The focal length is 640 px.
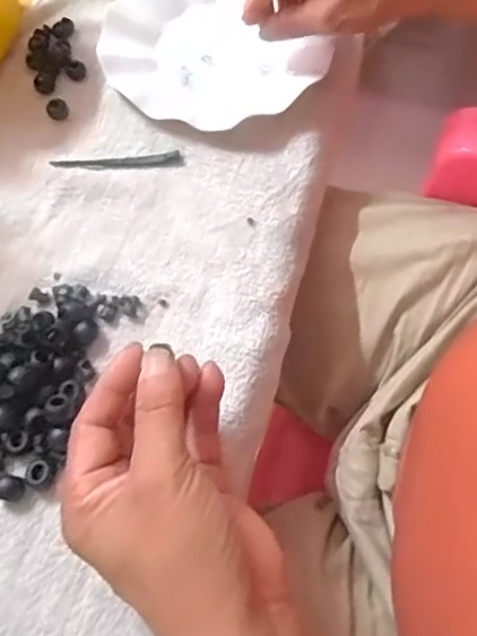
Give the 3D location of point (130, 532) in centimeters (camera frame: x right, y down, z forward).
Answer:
(-4.3, 8.3, 29.9)

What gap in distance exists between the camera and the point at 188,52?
0.491 m

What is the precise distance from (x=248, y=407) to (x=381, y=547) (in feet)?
0.385

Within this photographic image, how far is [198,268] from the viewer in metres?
0.422

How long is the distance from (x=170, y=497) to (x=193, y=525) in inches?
0.58

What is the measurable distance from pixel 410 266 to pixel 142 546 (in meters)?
0.262

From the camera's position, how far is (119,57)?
470 mm

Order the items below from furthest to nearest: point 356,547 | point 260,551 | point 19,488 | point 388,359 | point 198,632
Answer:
point 388,359 → point 356,547 → point 19,488 → point 260,551 → point 198,632

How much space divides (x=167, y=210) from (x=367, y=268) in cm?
15.1

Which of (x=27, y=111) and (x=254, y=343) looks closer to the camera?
(x=254, y=343)

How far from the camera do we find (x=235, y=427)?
0.392 meters

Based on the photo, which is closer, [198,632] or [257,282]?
[198,632]

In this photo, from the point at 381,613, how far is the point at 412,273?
203 millimetres

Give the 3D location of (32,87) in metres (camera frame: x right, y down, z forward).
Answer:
(-0.163, -0.182, 0.488)

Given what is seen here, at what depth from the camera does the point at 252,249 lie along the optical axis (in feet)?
1.397

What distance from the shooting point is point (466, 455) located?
0.329 meters

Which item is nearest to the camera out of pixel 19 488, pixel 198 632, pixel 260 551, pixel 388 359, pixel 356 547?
pixel 198 632

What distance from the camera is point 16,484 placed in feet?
1.274

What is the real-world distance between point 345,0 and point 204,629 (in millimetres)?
344

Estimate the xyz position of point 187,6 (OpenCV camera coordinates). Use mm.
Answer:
(-45, -264, 502)

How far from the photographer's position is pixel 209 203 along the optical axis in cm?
44.2

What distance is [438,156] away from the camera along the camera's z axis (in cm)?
46.5
